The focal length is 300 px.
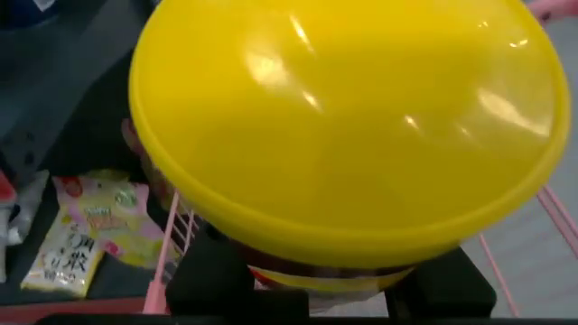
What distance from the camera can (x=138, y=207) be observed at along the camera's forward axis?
17.57 inches

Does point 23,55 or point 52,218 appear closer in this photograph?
point 23,55

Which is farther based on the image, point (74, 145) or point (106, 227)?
point (74, 145)

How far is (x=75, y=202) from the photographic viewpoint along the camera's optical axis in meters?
0.479

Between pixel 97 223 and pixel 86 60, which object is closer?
pixel 86 60

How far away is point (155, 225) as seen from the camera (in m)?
0.475

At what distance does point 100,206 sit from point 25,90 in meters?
0.280

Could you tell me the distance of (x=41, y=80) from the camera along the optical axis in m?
0.241

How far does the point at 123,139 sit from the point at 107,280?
0.880 feet

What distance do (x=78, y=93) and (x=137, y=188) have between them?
0.680 feet

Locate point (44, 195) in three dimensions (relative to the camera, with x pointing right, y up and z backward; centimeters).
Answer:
(-55.8, -6.8, -68.4)

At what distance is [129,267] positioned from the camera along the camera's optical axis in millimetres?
566

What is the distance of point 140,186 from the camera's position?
44.9cm

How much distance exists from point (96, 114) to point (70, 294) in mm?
336

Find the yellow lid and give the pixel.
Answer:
(348,117)

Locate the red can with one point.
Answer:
(315, 276)

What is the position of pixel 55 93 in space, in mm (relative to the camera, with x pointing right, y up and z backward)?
(-193, 60, -247)

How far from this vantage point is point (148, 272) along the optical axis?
56.0 cm

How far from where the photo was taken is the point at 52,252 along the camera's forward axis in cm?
56.8
